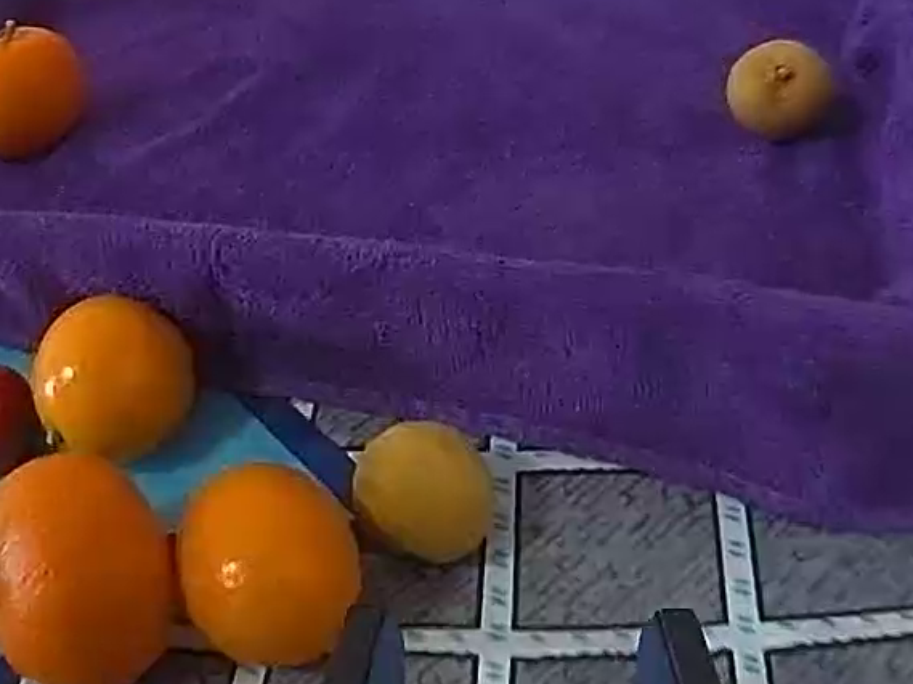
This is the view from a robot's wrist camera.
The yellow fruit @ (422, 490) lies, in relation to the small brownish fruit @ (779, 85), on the left side of it in the image.
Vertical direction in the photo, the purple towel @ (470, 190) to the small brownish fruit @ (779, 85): up.
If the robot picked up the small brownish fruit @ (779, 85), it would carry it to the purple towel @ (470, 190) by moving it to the left in the frame.
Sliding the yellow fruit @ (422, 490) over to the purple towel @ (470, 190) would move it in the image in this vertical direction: up.
